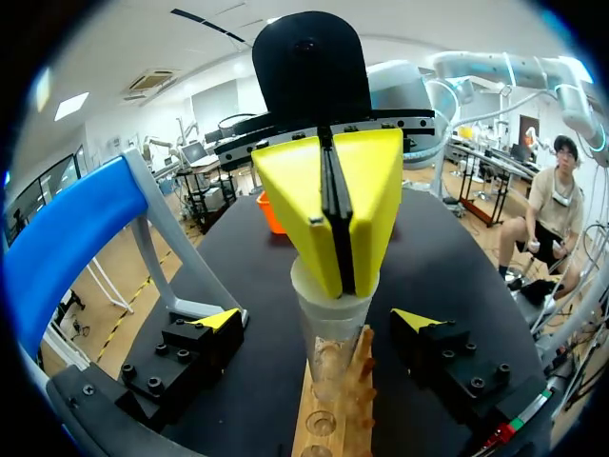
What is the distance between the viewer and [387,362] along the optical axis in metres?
0.205

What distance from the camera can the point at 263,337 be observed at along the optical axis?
253mm

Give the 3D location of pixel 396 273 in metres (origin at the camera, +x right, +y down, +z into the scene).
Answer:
(0.144, 0.062, 0.330)

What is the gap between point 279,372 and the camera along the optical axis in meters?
0.208

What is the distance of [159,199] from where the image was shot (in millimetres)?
166

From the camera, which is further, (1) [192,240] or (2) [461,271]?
(1) [192,240]

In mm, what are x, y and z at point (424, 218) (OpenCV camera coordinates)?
(291, -52, 473)

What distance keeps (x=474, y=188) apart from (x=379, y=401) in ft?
12.584

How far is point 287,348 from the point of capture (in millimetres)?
237

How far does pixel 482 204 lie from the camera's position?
217.4 centimetres

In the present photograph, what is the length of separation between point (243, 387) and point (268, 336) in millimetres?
84

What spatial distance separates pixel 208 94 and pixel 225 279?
6.260 metres

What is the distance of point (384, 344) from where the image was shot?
0.745 feet

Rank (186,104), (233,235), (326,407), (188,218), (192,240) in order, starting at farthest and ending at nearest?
(186,104) > (188,218) > (192,240) > (233,235) > (326,407)

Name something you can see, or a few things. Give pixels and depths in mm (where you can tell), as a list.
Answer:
- test tube (329, 333)
- rack (347, 406): 154 mm

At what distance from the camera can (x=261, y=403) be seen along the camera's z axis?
0.172 metres

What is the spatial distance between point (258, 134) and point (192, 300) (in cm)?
32.7

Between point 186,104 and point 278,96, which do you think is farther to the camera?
point 186,104
